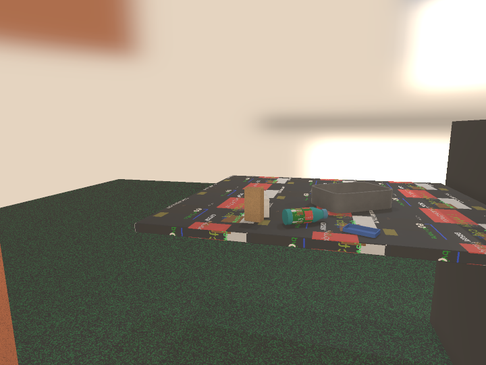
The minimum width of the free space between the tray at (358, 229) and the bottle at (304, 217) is 6.7 cm.
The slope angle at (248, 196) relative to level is 90 degrees.
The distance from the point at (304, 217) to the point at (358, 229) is 15.4 cm.
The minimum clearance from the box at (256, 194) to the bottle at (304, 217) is 5.8 cm.
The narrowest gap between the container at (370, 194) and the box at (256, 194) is 25.3 cm.
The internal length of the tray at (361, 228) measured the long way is 8.2 cm.
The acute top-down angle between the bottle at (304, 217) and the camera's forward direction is 75 degrees.
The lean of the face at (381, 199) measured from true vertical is 0 degrees.
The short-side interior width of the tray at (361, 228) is 4.6 cm.
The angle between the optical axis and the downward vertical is 80 degrees.
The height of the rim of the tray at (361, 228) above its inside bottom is 0.8 cm.
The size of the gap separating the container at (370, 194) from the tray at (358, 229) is 14.6 cm.
